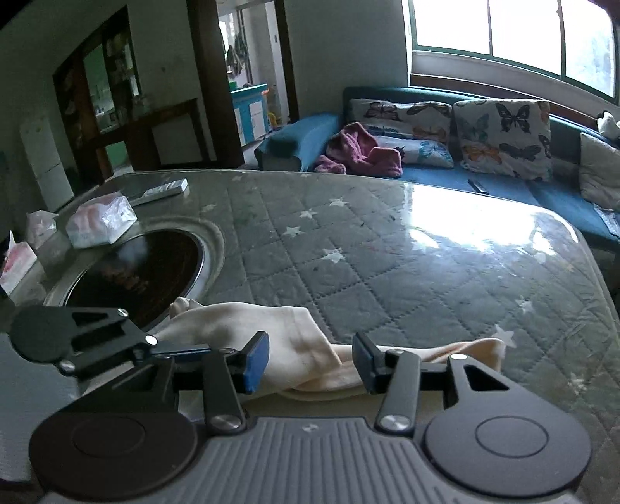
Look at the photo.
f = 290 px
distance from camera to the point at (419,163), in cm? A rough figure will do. 131 cm or so.
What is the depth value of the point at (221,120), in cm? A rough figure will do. The depth is 216 cm.
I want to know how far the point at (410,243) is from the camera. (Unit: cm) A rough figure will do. Roughly 32 cm from the viewpoint.
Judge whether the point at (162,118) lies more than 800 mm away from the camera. Yes
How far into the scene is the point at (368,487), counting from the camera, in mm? The camera is 36 mm from the point at (368,487).
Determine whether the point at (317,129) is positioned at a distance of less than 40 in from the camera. No
